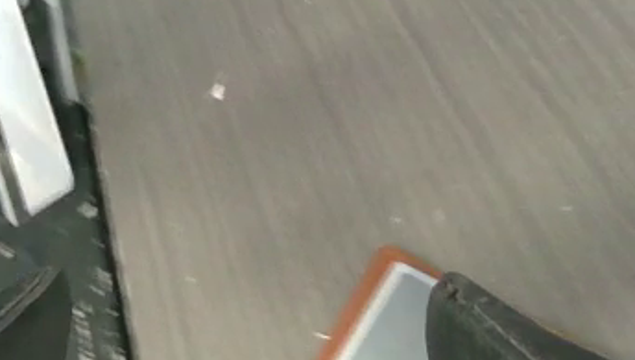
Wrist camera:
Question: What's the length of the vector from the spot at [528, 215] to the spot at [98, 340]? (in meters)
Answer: approx. 0.264m

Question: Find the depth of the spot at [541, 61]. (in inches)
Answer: approx. 16.8in

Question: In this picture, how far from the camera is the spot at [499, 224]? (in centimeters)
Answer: approx. 39.8cm

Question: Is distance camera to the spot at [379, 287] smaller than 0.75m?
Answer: yes

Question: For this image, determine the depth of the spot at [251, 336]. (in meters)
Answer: approx. 0.434m

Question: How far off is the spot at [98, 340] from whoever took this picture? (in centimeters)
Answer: approx. 48.0cm

